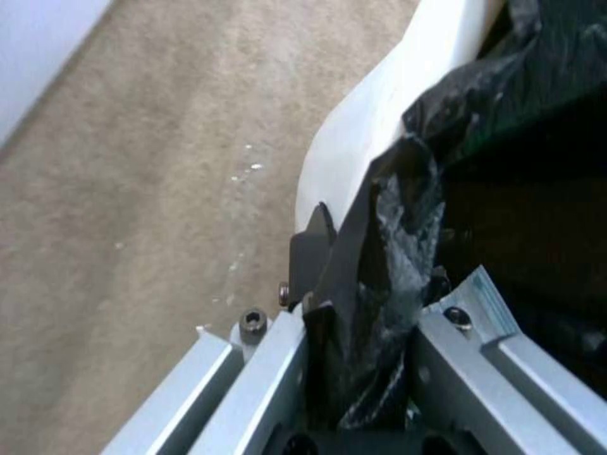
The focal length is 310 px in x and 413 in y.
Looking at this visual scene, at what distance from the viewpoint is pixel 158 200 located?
0.337 metres

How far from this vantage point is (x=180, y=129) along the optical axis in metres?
0.377

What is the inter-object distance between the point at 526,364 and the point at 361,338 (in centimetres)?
3.9

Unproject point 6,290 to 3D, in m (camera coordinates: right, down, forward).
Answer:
(-0.256, 0.041, 0.263)

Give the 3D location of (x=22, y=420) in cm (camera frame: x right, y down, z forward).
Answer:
(-21.9, 11.3, 23.8)

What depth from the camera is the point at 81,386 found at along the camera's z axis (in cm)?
25.7

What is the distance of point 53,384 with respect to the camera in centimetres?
25.1

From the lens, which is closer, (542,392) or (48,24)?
(542,392)

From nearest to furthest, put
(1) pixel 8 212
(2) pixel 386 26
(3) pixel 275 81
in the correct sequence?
(1) pixel 8 212
(3) pixel 275 81
(2) pixel 386 26

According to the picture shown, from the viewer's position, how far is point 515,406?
6.4cm

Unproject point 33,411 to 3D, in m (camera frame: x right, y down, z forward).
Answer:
(-0.215, 0.110, 0.241)

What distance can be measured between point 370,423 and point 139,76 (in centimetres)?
41.7

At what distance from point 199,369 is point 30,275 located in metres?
0.295

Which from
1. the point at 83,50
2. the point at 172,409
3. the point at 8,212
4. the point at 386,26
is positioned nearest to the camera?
the point at 172,409

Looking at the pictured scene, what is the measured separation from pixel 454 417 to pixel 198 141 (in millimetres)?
366

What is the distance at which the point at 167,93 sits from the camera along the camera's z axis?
389 millimetres

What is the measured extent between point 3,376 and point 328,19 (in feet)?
1.817

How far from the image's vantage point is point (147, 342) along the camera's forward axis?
28.5 cm

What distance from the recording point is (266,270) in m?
0.348

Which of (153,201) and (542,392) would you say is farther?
(153,201)

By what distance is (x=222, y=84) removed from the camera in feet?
1.386

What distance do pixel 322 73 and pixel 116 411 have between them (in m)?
0.424

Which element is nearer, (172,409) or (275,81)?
(172,409)
